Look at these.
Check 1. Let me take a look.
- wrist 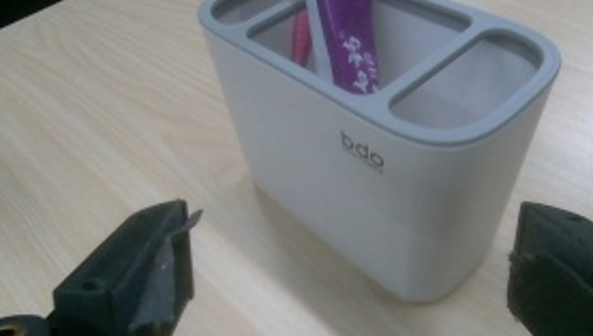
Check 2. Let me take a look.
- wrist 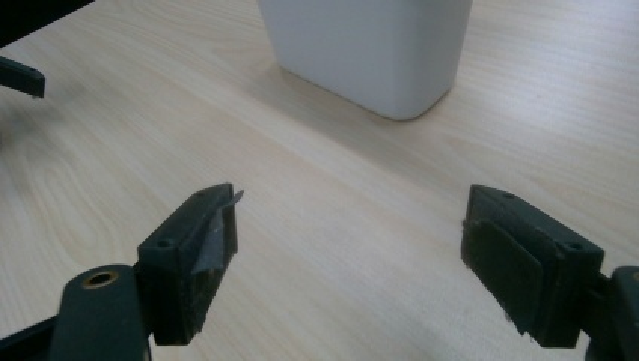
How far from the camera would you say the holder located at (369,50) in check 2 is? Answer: 19.1 cm
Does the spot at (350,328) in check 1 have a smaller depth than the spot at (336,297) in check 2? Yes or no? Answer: No
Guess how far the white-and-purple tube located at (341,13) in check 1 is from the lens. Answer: 20.0 cm
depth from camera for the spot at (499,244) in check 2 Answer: 8.0 cm
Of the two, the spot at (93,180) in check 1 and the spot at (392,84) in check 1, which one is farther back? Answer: The spot at (93,180) in check 1
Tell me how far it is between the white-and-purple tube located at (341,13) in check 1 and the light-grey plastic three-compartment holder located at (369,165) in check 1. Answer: 7.1 cm
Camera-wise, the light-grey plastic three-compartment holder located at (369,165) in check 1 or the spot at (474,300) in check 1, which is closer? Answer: The light-grey plastic three-compartment holder located at (369,165) in check 1
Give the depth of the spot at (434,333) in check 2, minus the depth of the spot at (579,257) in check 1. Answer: 7.0 cm
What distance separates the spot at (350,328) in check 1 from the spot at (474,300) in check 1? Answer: 6.3 cm
